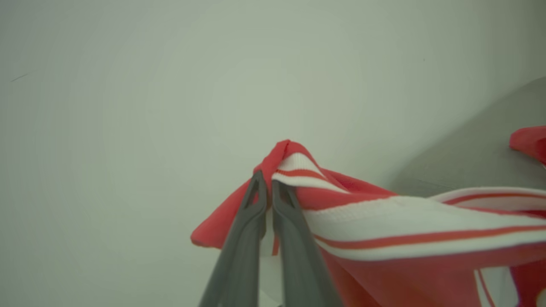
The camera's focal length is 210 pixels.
Q: From the camera, how far is pixel 222,105? Use a full sentence.
A: The depth at pixel 222,105 is 439 millimetres.
Q: Is pixel 143,147 more remote from the camera than pixel 437,163?
A: Nope
Q: Taking 280 millimetres as the threshold, is pixel 139,275 beyond it from the camera?
A: Yep
Q: how far away is pixel 437,163 from pixel 143,147
Use a full sentence.
A: The estimated distance from pixel 437,163 to pixel 143,147 is 710 millimetres.
Q: Pixel 488,94 further away than pixel 457,180?
A: Yep
Q: Could you estimate how far pixel 164,282 is from the camera? Use a full sentence.
A: Pixel 164,282 has a depth from the camera of 481 millimetres.
